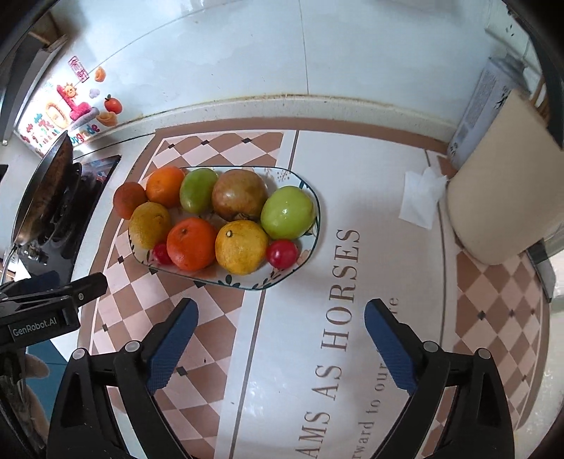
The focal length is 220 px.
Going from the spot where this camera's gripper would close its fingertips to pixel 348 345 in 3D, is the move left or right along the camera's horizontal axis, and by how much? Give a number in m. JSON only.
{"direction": "right", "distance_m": 0.073}

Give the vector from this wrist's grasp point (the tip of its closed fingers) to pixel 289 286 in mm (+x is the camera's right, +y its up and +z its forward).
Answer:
(8, -16, 113)

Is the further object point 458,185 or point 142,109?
point 142,109

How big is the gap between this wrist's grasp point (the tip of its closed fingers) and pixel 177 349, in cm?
6.8

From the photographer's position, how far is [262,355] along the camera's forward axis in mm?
217

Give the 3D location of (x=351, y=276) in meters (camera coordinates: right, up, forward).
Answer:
(0.080, -0.042, 0.237)

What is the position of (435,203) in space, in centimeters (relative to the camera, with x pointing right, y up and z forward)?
(21.5, 5.0, 24.3)

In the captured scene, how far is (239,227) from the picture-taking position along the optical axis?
207mm

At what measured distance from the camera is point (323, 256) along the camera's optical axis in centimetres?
25.0

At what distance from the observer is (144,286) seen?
26.6 cm

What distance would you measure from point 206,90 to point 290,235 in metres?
0.321

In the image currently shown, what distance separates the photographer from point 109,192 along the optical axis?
359 millimetres

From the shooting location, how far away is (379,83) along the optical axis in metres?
0.249

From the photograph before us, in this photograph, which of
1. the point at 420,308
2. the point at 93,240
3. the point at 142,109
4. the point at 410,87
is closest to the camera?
the point at 420,308

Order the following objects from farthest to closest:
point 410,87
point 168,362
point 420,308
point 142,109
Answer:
point 142,109
point 410,87
point 420,308
point 168,362

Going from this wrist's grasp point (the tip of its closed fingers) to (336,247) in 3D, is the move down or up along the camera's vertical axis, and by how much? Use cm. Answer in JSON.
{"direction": "up", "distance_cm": 2.8}

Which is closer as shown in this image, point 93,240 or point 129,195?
point 129,195

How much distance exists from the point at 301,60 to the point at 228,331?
0.386 m

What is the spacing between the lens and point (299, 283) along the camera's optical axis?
9.55 inches

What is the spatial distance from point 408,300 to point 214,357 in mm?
238

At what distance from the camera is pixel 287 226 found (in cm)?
21.5

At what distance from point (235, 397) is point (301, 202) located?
0.231m

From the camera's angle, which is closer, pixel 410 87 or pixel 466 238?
pixel 466 238

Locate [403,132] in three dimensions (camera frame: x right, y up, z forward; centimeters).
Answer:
(21.8, 19.0, 30.8)

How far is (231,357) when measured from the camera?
22.0cm

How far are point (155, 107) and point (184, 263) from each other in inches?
14.87

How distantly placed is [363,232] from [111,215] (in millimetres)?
439
